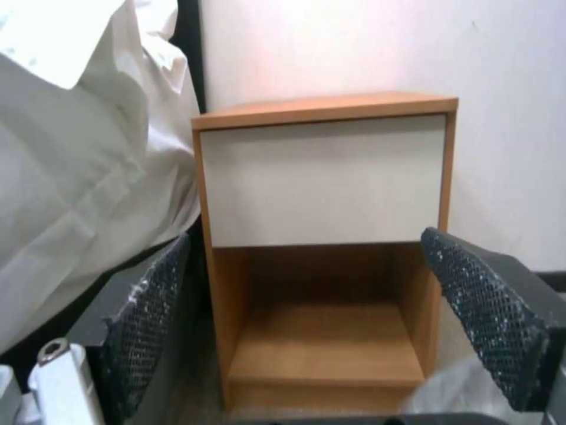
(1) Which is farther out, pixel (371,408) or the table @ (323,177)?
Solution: Pixel (371,408).
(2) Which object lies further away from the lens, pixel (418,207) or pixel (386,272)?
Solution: Pixel (386,272).
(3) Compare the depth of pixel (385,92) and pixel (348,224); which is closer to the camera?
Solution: Pixel (348,224).
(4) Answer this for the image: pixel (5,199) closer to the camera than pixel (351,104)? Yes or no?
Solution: Yes.
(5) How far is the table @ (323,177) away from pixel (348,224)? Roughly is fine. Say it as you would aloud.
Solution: Seven centimetres.
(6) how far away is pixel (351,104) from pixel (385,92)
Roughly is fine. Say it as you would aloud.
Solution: Thirty-five centimetres.
